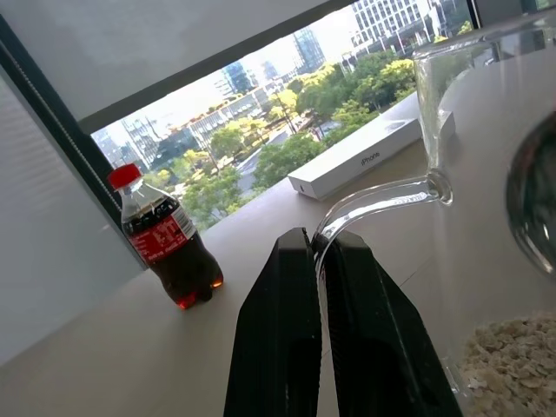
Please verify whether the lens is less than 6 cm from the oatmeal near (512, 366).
No
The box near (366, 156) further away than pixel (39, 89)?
No
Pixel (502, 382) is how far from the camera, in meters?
0.115
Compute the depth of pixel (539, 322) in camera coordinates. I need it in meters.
0.131
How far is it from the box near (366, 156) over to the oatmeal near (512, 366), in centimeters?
34.0
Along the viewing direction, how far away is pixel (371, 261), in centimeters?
7.6
